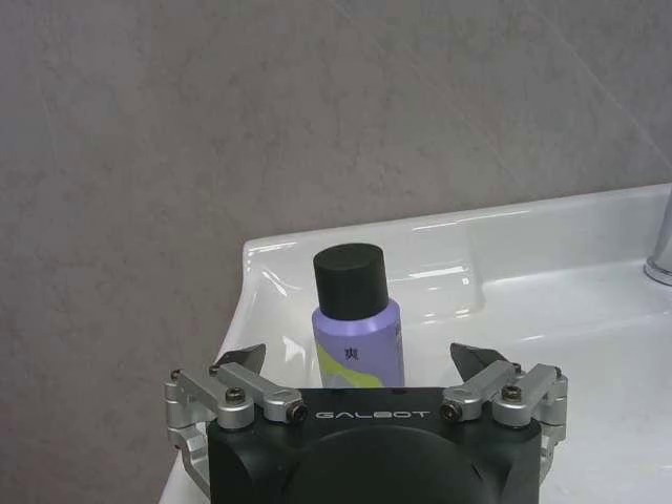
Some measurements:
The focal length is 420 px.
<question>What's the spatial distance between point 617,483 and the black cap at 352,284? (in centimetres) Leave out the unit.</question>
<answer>29.1</answer>
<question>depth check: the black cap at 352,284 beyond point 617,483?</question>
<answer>No</answer>
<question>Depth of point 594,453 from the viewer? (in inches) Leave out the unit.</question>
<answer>12.7</answer>
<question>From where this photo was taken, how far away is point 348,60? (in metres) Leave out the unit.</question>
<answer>0.354</answer>
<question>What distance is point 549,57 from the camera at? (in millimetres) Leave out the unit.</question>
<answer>361</answer>
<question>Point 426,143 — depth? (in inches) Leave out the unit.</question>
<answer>15.1</answer>
